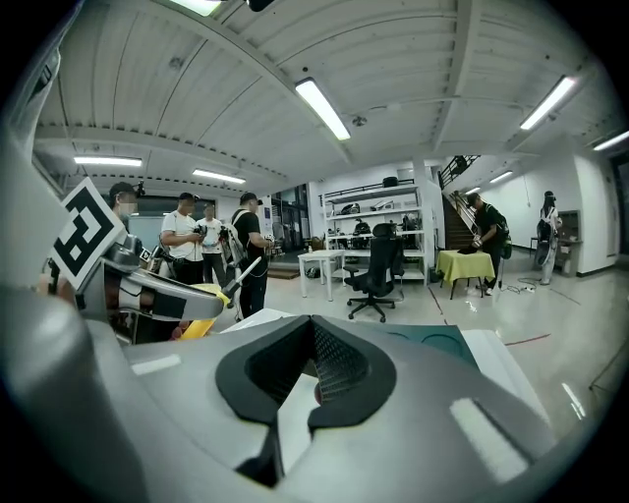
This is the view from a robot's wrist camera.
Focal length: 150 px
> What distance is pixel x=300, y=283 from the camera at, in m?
Maybe 3.398m.
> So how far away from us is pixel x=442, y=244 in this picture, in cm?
Around 385.0cm.
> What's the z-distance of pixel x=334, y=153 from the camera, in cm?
303.4cm.
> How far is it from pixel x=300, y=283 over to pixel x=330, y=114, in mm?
3199mm
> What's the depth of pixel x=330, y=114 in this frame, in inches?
The camera is 56.4in from pixel x=330, y=114.
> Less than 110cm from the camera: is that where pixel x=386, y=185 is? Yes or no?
no
